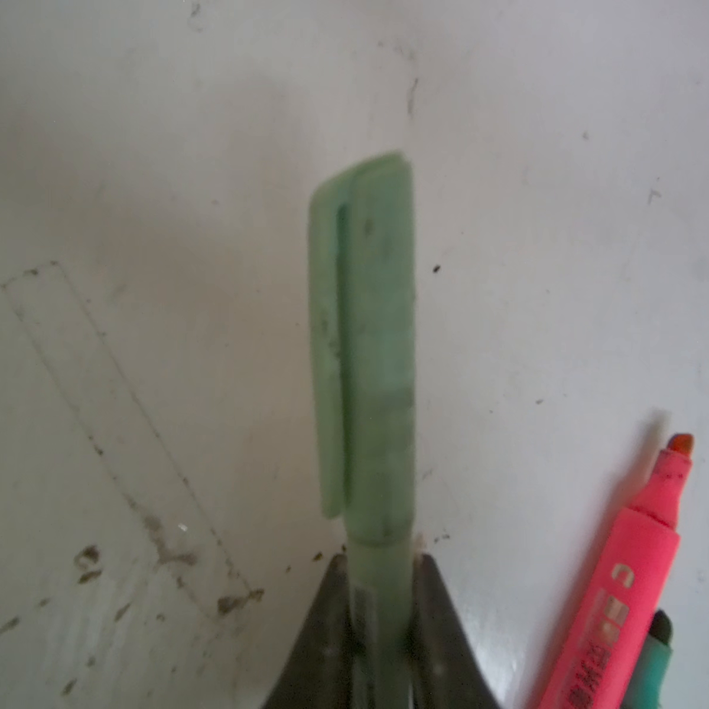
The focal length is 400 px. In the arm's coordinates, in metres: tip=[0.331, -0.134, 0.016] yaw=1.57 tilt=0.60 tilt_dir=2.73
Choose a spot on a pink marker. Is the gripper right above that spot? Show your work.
Pink marker: at (627, 583)
Going straight down, the gripper lands at: (375, 572)
Error right in the picture ≈ 0.064 m
Error up in the picture ≈ -0.004 m
Picture right, in the arm's axes = (cos(yaw), sin(yaw)) = (cos(1.57), sin(1.57)) = (0.001, 1.000)
Picture up, in the arm's axes = (-sin(yaw), cos(yaw)) = (-1.000, 0.001)
Move = error right × picture right + error up × picture up = 0.064 × (0.001, 1.000) + (-0.004) × (-1.000, 0.001) = (0.004, 0.064) m
New position = tip + move = (0.331, -0.134) + (0.004, 0.064) = (0.335, -0.070) m
Distance to move = √(0.004² + 0.064²) = 0.064 m
Lined up (within 0.02 m)? 0.064 ≥ 0.02, so no
